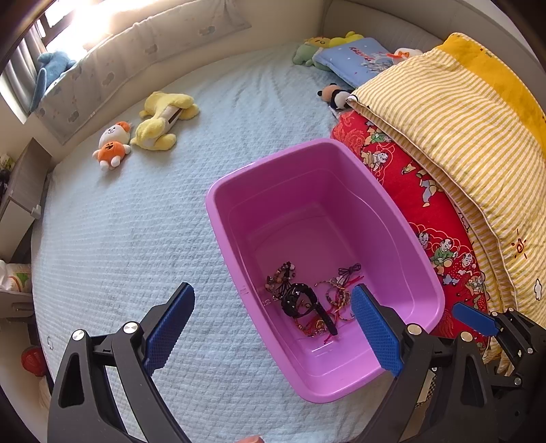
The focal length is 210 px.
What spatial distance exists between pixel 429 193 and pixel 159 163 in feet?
2.253

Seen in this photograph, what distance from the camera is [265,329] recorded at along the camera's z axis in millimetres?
227

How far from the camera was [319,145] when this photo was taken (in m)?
0.329

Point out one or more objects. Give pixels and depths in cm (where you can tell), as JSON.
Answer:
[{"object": "blue pillow", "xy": [355, 58], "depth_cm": 52.3}, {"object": "light blue bedspread", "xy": [137, 239], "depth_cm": 47.0}, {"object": "black watch", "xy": [300, 302]}, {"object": "yellow striped blanket", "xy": [454, 116]}, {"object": "folded red quilt", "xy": [410, 191], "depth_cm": 29.6}, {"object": "purple plastic tub", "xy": [406, 239], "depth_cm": 26.8}]

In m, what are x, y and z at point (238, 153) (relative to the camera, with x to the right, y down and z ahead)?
(-0.096, -0.206, 0.550)

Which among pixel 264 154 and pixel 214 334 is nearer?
pixel 214 334

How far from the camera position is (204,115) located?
62.7 cm

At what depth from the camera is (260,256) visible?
0.444 metres

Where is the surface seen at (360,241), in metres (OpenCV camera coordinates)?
(0.177, 0.028, 0.397)

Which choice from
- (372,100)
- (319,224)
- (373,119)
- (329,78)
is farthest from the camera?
(329,78)

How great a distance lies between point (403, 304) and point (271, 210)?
32.2cm

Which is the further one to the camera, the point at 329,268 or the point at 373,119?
the point at 329,268

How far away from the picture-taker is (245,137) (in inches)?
22.51

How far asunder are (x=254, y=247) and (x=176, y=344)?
0.285m

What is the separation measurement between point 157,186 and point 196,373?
1.630 ft

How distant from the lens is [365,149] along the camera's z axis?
14.22 inches

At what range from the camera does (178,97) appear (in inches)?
21.86

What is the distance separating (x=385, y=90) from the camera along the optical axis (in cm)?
28.2
